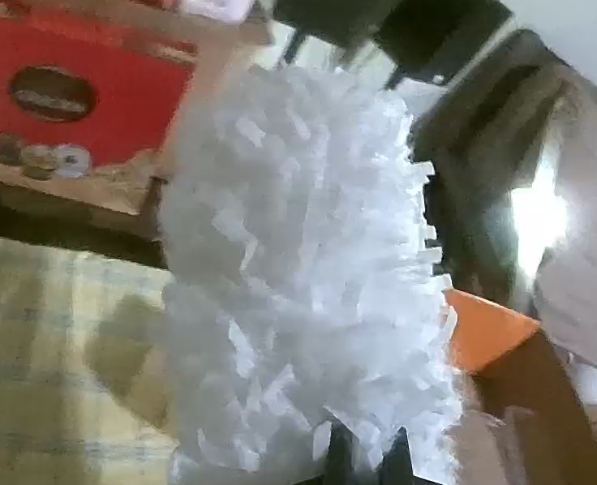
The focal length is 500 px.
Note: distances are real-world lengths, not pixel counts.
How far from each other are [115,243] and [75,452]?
43.4 cm

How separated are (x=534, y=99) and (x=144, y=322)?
0.943m

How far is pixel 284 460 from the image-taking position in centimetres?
10.5

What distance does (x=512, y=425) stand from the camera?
0.403m

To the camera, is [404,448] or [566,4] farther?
[566,4]

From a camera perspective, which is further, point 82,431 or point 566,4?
point 566,4

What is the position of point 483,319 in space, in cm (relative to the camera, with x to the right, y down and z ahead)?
(17.4, 7.1, 44.5)

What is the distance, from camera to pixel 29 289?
327mm

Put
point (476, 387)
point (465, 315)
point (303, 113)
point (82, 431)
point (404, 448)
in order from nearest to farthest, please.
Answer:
1. point (404, 448)
2. point (303, 113)
3. point (82, 431)
4. point (465, 315)
5. point (476, 387)

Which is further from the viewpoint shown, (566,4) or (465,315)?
(566,4)

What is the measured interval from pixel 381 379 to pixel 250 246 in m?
0.047

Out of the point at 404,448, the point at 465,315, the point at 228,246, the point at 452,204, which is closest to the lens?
the point at 404,448

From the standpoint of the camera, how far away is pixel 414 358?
0.114 m

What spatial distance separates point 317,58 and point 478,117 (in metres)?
0.388

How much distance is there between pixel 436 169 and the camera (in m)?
1.061

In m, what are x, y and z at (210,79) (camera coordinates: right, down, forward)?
(-0.124, -0.225, 0.660)

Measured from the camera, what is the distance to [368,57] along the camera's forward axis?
104.5 centimetres

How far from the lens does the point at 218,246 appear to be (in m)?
0.129

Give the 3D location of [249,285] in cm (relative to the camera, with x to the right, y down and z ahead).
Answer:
(-1.2, 1.0, 12.2)

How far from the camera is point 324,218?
0.416 feet

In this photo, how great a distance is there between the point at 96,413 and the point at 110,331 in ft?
0.216

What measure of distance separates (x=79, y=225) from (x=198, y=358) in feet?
1.947

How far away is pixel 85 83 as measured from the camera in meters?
0.537
